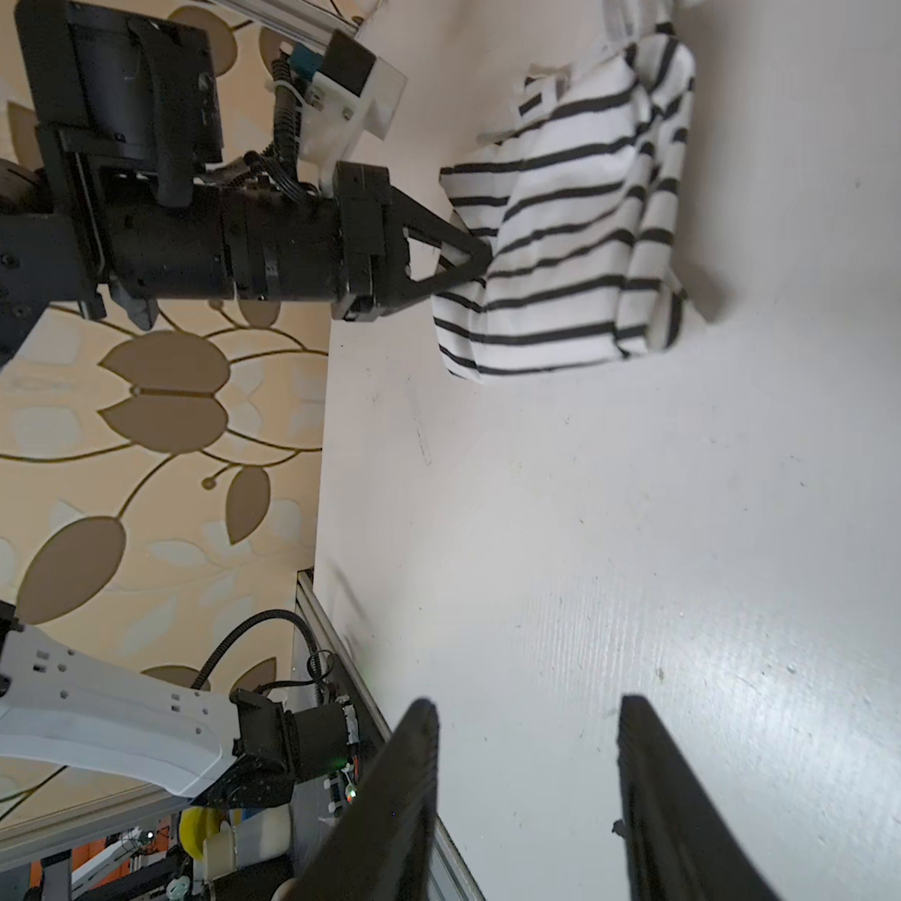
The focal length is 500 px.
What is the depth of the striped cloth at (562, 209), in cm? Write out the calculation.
True span ~ 16.0 cm
Edges: (557, 369), (567, 71)
Span in pixels = sqrt((567 - 557)**2 + (369 - 71)**2) = 298 px
Distance = focal length * true span / span in pixels = 500 * 16.0 / 298 = 26.8 cm
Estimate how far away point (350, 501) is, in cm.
60.2
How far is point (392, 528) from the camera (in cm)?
50.2
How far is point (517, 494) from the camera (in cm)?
32.7
